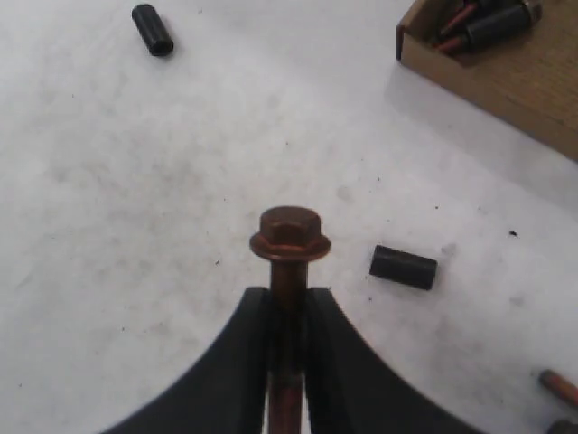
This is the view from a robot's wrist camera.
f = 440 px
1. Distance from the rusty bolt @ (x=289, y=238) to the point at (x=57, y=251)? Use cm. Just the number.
24.4
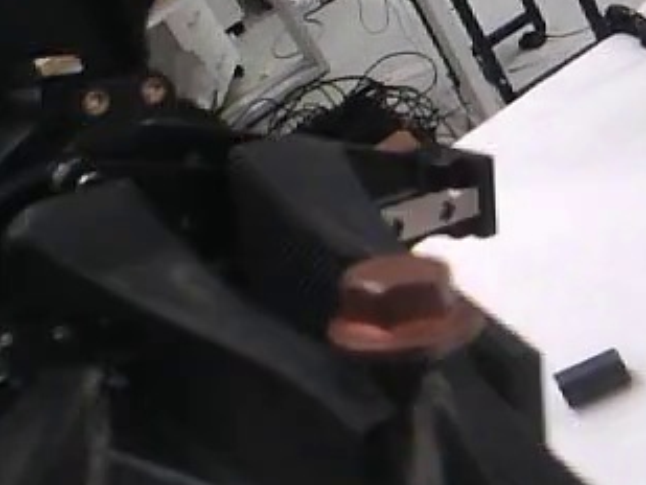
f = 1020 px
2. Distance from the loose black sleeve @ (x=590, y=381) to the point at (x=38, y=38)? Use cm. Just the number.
37.9
